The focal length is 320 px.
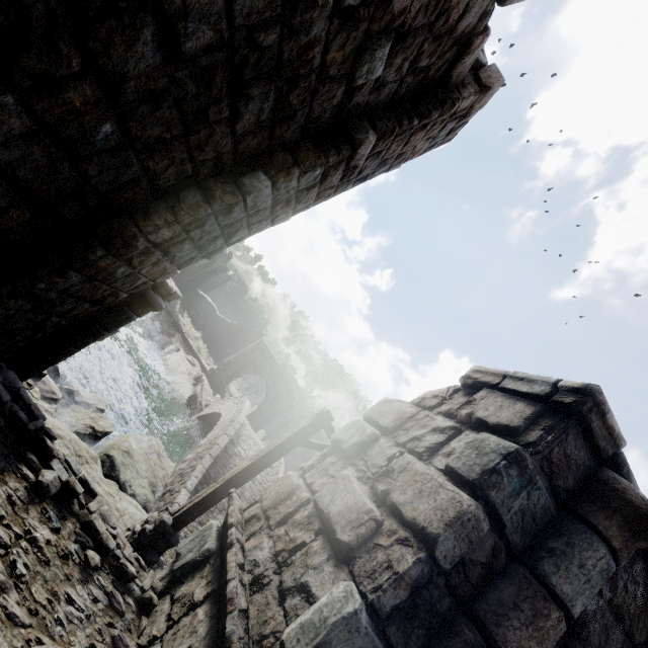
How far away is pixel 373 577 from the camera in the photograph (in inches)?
102

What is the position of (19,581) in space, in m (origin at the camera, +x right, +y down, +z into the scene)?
(-2.50, 2.12, 2.66)

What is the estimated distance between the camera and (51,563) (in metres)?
2.99

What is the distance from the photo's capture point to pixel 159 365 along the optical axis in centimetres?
2384

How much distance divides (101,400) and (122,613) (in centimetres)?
998

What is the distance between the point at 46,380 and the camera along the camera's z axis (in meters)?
8.66

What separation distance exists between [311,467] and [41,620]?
294 cm

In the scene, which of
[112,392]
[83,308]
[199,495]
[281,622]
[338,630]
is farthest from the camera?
[112,392]

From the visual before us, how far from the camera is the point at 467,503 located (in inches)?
107

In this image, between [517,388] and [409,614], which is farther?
[517,388]

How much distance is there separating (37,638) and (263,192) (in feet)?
14.2

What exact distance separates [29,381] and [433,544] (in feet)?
23.1

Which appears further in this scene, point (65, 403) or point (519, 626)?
point (65, 403)

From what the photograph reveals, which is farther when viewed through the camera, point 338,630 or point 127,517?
point 127,517

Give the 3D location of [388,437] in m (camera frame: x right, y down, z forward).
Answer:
(0.85, 1.51, 4.29)

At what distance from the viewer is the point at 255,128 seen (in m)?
3.02

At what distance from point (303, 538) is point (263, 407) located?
30247mm

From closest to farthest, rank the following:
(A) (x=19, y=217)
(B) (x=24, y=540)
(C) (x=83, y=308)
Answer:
(A) (x=19, y=217), (B) (x=24, y=540), (C) (x=83, y=308)

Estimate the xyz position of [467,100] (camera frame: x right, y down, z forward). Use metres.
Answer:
(1.93, -3.01, 4.36)

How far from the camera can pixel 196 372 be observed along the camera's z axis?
28469 millimetres

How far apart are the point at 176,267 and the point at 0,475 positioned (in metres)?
2.70

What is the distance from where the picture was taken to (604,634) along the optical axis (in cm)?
307

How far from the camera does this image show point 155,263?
3816 millimetres
